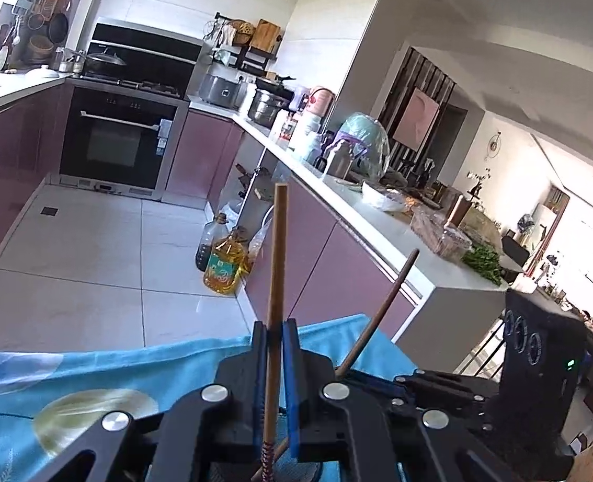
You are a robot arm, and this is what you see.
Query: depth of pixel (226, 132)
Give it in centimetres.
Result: 219.7 centimetres
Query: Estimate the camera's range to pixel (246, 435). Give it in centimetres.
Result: 6.7 centimetres
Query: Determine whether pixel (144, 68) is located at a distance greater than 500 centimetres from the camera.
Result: no
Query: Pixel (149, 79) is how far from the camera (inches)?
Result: 82.0 inches
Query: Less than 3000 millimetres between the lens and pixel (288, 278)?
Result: yes
